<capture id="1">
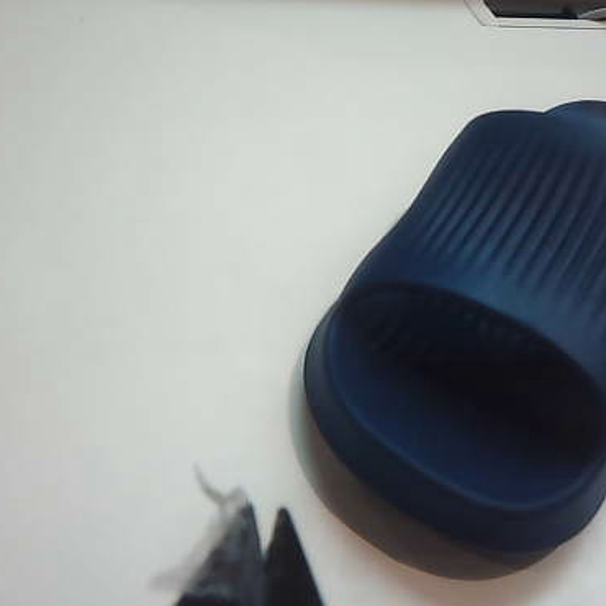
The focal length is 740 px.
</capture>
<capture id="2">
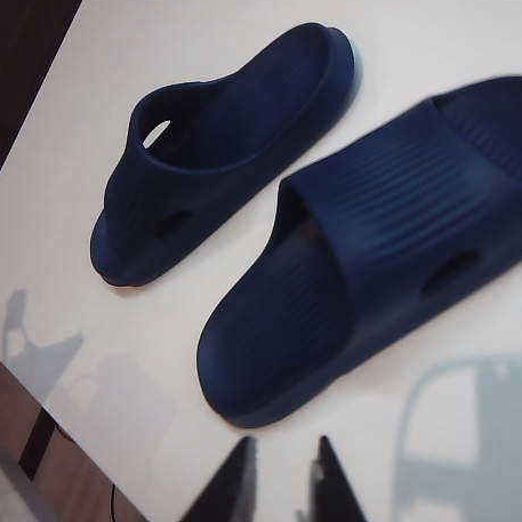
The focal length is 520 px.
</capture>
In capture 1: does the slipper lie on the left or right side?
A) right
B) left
A
